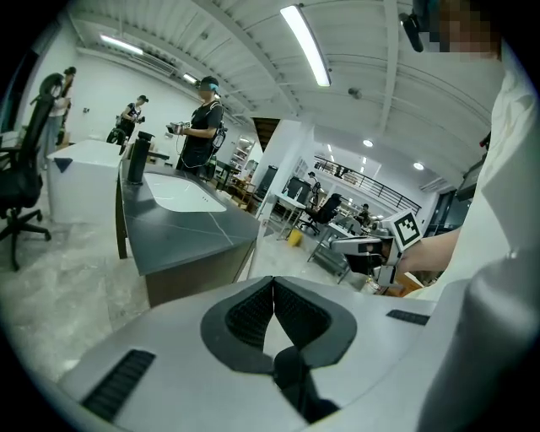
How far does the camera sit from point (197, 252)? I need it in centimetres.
23.5 centimetres
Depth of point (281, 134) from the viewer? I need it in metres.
3.075 metres
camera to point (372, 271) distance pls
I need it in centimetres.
22.7 centimetres
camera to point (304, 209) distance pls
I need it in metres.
2.632 metres
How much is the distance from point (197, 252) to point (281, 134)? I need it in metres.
3.637 metres
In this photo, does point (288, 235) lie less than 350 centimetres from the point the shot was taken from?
Yes
